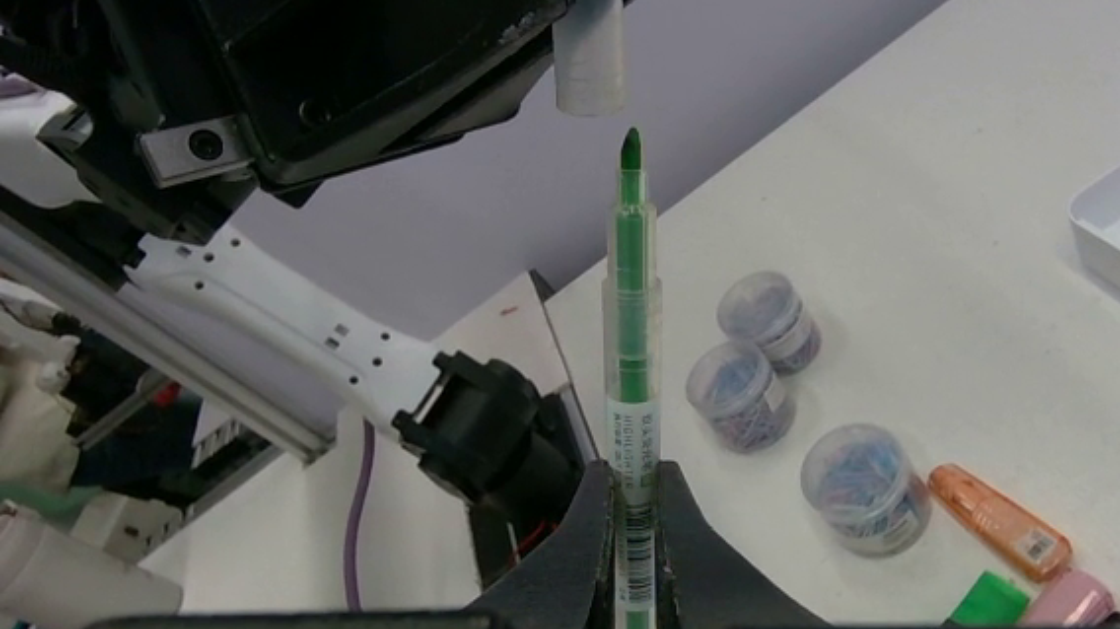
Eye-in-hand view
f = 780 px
How do the orange highlighter near (1002,519) and the thin green pen near (631,334) compare, which is closer to the camera?
Answer: the thin green pen
Can the hand, opened 5 centimetres, get around the orange highlighter near (1002,519)?
Answer: yes
Can u tell how long the orange highlighter near (1002,519) is
Answer: 8.6 centimetres
